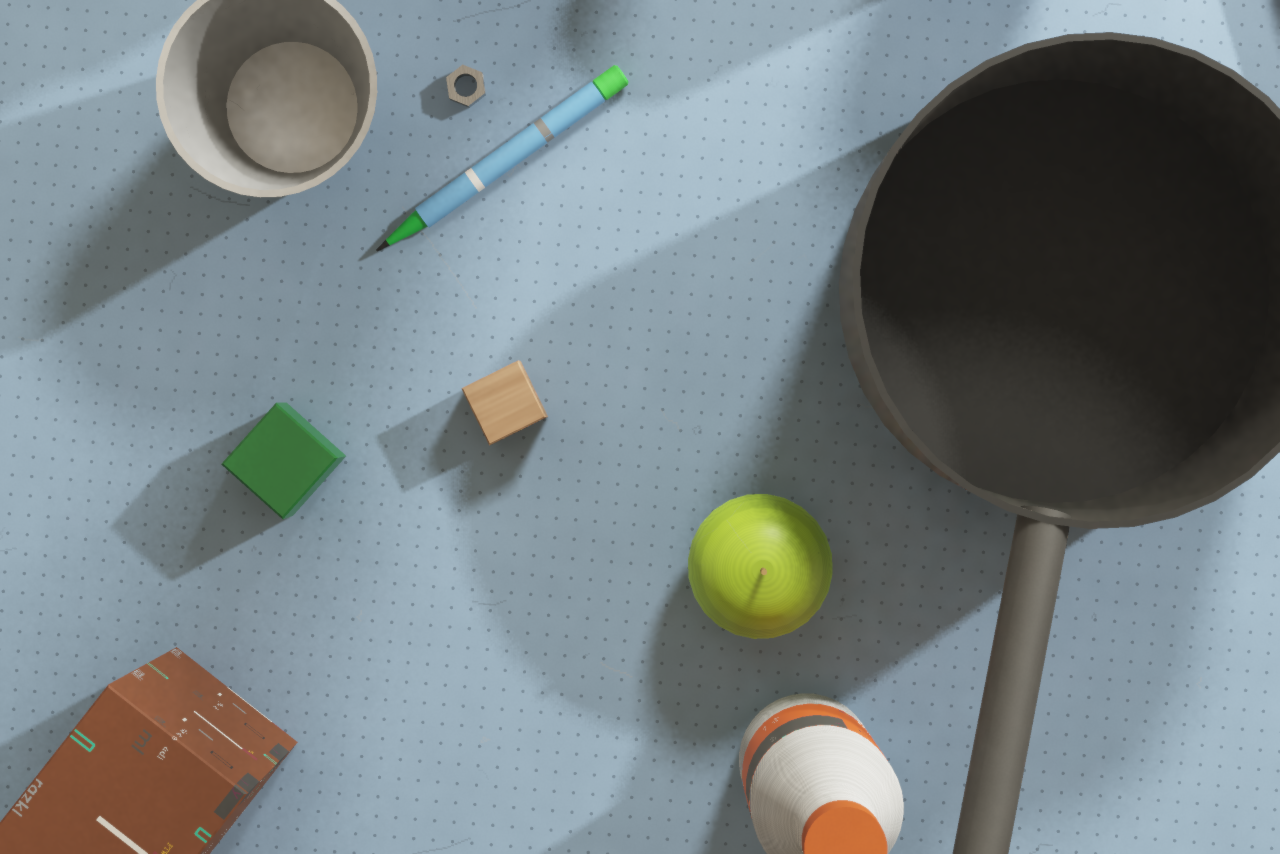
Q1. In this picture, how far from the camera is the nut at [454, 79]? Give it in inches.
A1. About 46.5 inches.

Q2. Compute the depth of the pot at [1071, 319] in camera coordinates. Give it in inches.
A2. About 46.7 inches.

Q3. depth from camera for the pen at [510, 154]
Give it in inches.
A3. About 46.4 inches.

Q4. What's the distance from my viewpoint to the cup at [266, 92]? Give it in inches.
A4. About 46.6 inches.

